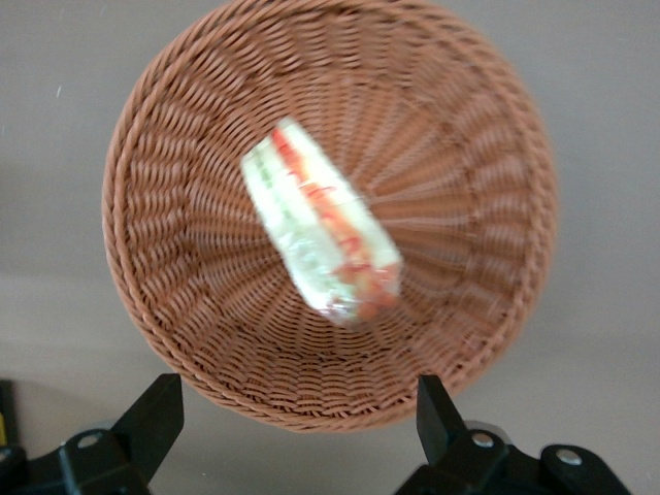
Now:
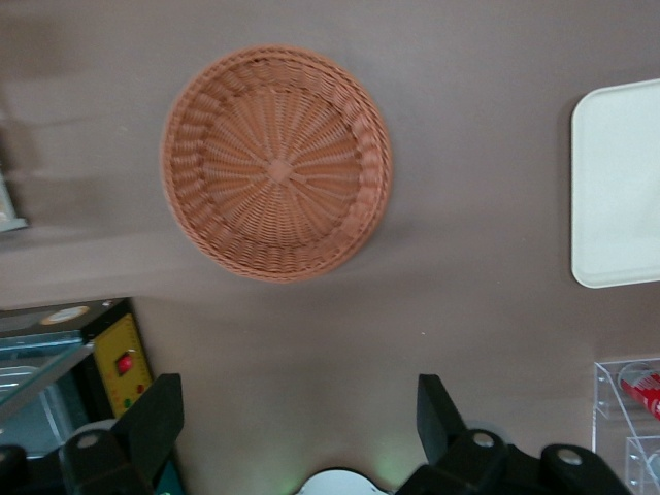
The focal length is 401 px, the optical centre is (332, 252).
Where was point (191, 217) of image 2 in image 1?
[144, 277]
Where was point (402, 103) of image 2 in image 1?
[567, 151]
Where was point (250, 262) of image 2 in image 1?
[238, 379]
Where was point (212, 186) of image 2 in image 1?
[197, 225]
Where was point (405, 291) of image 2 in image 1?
hidden
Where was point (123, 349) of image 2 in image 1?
out of view
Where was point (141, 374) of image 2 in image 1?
out of view
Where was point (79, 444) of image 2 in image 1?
on the gripper
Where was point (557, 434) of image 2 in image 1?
out of view
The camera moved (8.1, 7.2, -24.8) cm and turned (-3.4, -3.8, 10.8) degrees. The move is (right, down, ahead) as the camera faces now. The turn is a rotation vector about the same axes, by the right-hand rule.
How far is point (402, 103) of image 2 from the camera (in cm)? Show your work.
Same point in image 1: (567, 151)
Lens distortion: small
With the camera's turn undone = (567, 151) rotated by (3.4, 3.8, -10.8) degrees = (582, 73)
Shift in x = 582 - 402 = 180 px
Pixels from centre = 582 - 332 = 250 px
Depth = (focal length * move right - pixels from centre * move ahead) / shift = (401 * 8.1 - 250 * (-24.8)) / 180 = (3248.1 - (-6200)) / 180 = 9448.1 / 180 = 52.5 cm
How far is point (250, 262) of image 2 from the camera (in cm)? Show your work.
Same point in image 1: (238, 379)
Lens distortion: small
With the camera's turn undone = (238, 379) rotated by (3.4, 3.8, -10.8) degrees = (289, 364)
Shift in y = 364 - 262 = 102 px
Pixels from centre = 364 - 252 = 112 px
Depth = (focal length * move down - pixels from centre * move ahead) / shift = (401 * 7.2 - 112 * (-24.8)) / 102 = (2887.2 - (-2777.6)) / 102 = 5664.8 / 102 = 55.5 cm
